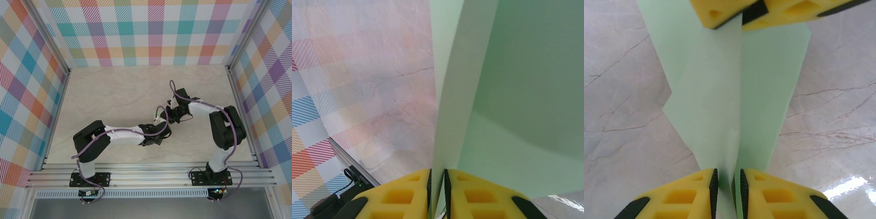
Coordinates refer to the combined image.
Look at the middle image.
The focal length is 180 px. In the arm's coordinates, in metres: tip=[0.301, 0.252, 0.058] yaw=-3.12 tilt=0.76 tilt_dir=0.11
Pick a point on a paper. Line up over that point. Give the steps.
Paper: pixel (520, 91)
Going straight down, the gripper lands at: (485, 136)
Error right in the image ~ 0.015 m
Error up in the image ~ 0.038 m
Image right, in the arm's axes = (cos(yaw), sin(yaw)) = (cos(-3.12), sin(-3.12)) = (-1.000, -0.022)
Image up, in the arm's axes = (-sin(yaw), cos(yaw)) = (0.022, -1.000)
Move = error right * image right + error up * image up = 0.015 * (-1.000, -0.022) + 0.038 * (0.022, -1.000) = (-0.014, -0.038) m
New position = tip + move = (0.301, 0.252) + (-0.014, -0.038) = (0.287, 0.214) m
Distance to move = sqrt((-0.014)**2 + (-0.038)**2) = 0.040 m
Already lined up (within 0.02 m)? 0.040 >= 0.02, so no
